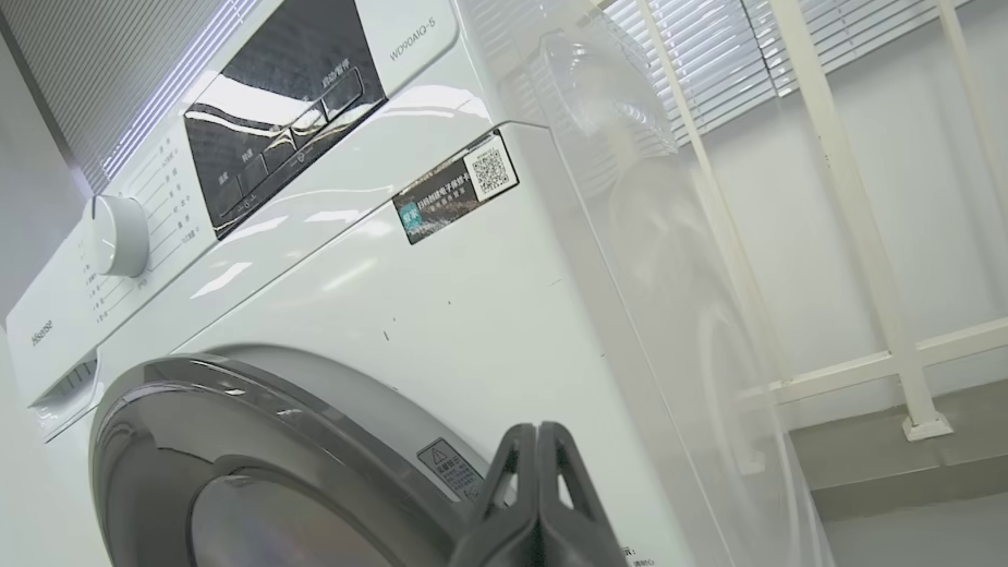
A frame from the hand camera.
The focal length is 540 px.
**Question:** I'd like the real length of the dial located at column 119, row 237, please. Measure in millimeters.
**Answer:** It's 52 millimeters long.

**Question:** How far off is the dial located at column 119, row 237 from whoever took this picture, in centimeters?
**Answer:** It's 34.2 centimeters away.

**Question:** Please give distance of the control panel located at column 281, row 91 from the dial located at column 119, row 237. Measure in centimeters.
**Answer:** Close to 15.9 centimeters.

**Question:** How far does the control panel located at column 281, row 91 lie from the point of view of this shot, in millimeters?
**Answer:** 283 millimeters.

